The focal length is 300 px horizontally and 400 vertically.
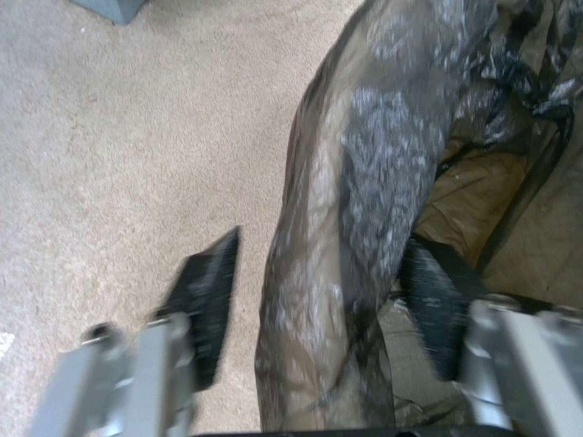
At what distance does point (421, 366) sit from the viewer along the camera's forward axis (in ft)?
0.925

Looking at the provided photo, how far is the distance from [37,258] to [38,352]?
0.271ft

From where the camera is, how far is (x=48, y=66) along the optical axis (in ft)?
1.370

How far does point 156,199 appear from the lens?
376mm

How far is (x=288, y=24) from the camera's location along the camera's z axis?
0.478 m

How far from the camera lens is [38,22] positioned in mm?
438

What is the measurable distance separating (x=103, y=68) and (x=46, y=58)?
3.21 inches

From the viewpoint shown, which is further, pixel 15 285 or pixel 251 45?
pixel 251 45

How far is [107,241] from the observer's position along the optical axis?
355mm

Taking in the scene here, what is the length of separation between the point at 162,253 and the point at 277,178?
0.160m

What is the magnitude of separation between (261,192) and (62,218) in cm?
24.5

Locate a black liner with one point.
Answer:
[358,183]

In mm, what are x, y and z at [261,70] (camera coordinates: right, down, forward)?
(-46, -167, 448)

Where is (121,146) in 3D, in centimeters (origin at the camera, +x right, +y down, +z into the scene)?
(-22.7, -7.2, 39.2)

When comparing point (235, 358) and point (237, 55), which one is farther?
point (237, 55)

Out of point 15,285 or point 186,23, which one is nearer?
point 15,285

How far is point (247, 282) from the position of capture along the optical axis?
35.5 cm

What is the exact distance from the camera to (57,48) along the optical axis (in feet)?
1.403
